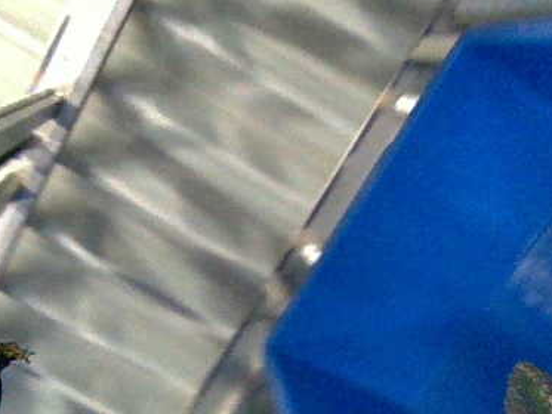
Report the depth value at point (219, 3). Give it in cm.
Roughly 89.2 cm
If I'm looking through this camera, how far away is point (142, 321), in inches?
Roughly 39.1 in
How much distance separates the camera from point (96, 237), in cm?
Roughly 95.4 cm
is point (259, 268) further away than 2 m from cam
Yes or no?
No
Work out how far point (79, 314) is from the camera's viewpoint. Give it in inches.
Roughly 38.7 in
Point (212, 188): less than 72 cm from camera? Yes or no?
No
